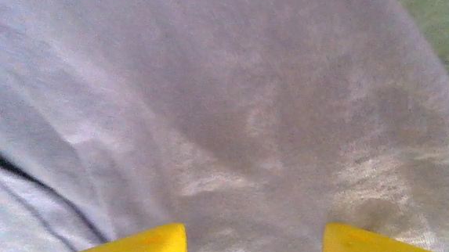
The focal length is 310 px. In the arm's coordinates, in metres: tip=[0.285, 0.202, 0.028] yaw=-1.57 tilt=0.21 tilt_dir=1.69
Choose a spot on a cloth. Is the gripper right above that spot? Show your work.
Cloth: at (243, 90)
Going straight down, the gripper lands at: (262, 211)
Offset right in the image ≈ -0.006 m
Offset up in the image ≈ 0.043 m
Image right, in the arm's axes = (cos(yaw), sin(yaw)) = (cos(-1.57), sin(-1.57)) = (0.001, -1.000)
Image up, in the arm's axes = (-sin(yaw), cos(yaw)) = (1.000, 0.001)
Move = offset right × image right + offset up × image up = -0.006 × (0.001, -1.000) + 0.043 × (1.000, 0.001) = (0.043, 0.006) m
Goal = tip + move = (0.285, 0.202) + (0.043, 0.006) = (0.328, 0.208) m
Distance to move = √(0.043² + 0.006²) = 0.043 m
Lined up (within 0.02 m)? 0.043 ≥ 0.02, so no
